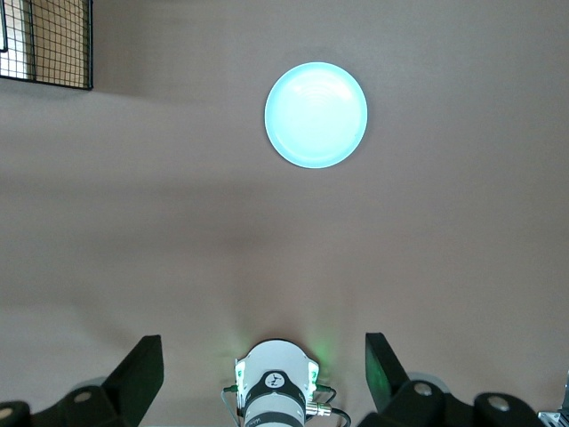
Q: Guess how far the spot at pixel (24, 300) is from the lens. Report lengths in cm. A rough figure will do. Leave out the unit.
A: 74
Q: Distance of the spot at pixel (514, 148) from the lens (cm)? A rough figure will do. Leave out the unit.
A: 64
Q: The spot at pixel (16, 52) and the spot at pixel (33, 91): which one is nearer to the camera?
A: spot at pixel (16, 52)
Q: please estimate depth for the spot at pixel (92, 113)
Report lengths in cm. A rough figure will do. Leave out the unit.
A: 63
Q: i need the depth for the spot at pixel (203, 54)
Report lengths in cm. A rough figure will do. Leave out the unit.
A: 60
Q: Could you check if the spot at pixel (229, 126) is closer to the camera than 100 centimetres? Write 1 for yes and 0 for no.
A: 1
